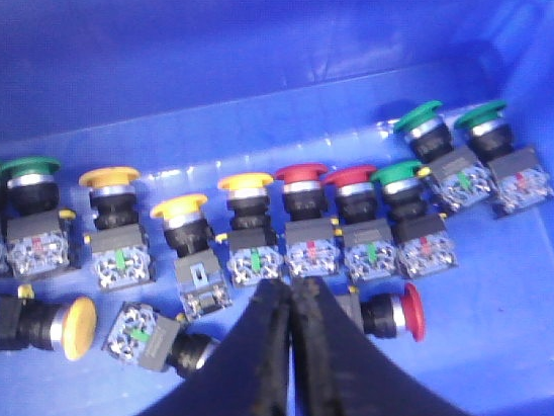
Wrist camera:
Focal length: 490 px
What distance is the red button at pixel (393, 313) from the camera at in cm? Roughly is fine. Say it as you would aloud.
Thirty-one centimetres
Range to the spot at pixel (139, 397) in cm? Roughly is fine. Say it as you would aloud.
Thirty-three centimetres
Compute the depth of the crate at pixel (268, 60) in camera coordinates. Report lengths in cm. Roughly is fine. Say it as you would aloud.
Thirty-four centimetres
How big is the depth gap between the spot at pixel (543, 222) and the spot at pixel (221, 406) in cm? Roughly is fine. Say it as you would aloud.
Twenty-nine centimetres
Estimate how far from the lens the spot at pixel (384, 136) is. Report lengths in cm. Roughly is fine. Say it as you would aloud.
Thirty-seven centimetres
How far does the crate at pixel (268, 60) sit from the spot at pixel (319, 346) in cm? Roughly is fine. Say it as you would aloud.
Twenty-eight centimetres
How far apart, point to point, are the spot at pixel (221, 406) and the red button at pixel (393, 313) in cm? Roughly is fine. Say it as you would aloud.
Twenty-six centimetres
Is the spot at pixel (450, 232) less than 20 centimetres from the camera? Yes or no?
No
